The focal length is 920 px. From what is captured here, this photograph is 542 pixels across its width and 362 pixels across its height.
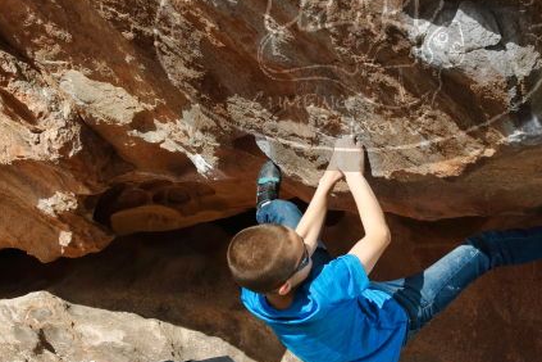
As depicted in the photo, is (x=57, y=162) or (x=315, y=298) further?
(x=57, y=162)

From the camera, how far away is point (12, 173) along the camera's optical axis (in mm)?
3592

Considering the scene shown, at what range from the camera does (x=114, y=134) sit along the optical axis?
3214 millimetres

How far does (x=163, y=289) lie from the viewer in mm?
4308

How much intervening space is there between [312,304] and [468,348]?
152 cm

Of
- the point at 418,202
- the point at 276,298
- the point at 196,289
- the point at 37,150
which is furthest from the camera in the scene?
the point at 196,289

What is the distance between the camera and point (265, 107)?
8.68ft

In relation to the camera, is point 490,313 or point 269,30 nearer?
point 269,30

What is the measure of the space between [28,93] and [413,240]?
149 centimetres

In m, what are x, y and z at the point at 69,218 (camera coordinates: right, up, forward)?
(-0.80, -0.15, 3.75)

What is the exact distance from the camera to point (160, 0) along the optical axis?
8.07 ft

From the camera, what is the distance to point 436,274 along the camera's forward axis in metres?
2.58

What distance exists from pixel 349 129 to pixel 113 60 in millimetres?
821

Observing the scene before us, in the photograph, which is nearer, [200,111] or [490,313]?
[200,111]

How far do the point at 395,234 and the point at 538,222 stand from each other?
87 cm

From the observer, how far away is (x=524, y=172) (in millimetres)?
2407

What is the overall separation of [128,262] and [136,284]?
17 centimetres

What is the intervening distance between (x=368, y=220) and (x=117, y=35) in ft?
3.09

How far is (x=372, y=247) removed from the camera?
7.86 feet

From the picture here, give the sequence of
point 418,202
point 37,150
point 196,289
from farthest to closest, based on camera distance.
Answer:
point 196,289
point 37,150
point 418,202

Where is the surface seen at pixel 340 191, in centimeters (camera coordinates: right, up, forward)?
(21, -3, 279)

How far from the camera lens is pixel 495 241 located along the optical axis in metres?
2.61

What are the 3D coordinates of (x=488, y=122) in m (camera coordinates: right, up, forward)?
(0.53, 0.14, 2.19)
